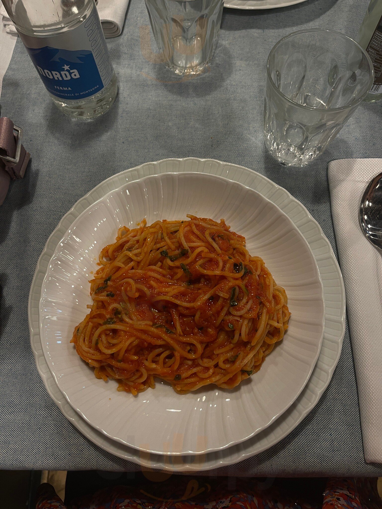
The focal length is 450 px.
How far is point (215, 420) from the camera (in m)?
0.317
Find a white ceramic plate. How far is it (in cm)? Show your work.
Pixel: (328, 336)
Edges: (117, 455), (290, 196)
Span in the image = sqrt((290 - 117)^2 + (455 - 196)^2) = 311 px
Actual span ≈ 24.2 cm
Depth = focal length * actual span / span in the image = 450 * 24.2 / 311 = 35.0 cm
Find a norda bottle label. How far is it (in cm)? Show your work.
Pixel: (72, 60)
Edges: (31, 59), (109, 60)
Span in the image = sqrt((109 - 31)^2 + (60 - 59)^2) = 78 px
Actual span ≈ 6.6 cm
Depth = focal length * actual span / span in the image = 450 * 6.6 / 78 = 38.1 cm
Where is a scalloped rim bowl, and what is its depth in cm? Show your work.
Pixel: (161, 402)
Edges: (163, 453), (204, 174)
Span in the image = sqrt((204 - 163)^2 + (453 - 174)^2) = 282 px
Actual span ≈ 21.2 cm
Depth = focal length * actual span / span in the image = 450 * 21.2 / 282 = 33.8 cm
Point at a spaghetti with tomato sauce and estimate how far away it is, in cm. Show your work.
Pixel: (179, 308)
Edges: (74, 329), (285, 295)
Span in the image = sqrt((285 - 74)^2 + (329 - 295)^2) = 214 px
Actual span ≈ 16.3 cm
Depth = focal length * actual span / span in the image = 450 * 16.3 / 214 = 34.3 cm
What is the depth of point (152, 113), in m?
0.469
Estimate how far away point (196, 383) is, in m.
0.331
